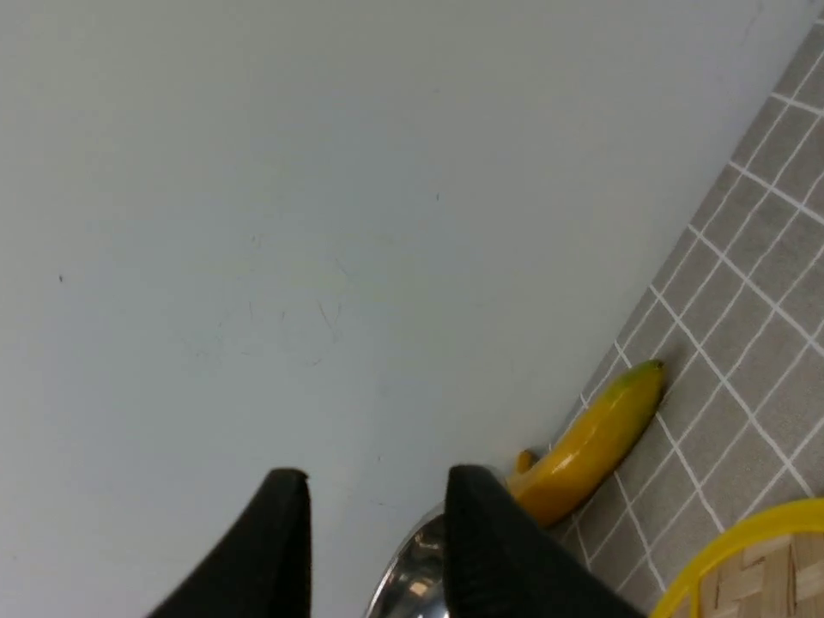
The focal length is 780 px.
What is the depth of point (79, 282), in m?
0.58
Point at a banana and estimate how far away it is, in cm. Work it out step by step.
Position in the image: (584, 455)
Endpoints: (578, 418), (616, 466)
Apparent span = √((616 − 578)² + (466 − 418)²) = 61 px
Real span ≈ 3.8 cm
Depth = focal length × real span / apparent span = 780 × 3.8 / 61 = 48.6 cm
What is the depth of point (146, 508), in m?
0.67
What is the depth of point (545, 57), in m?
0.52
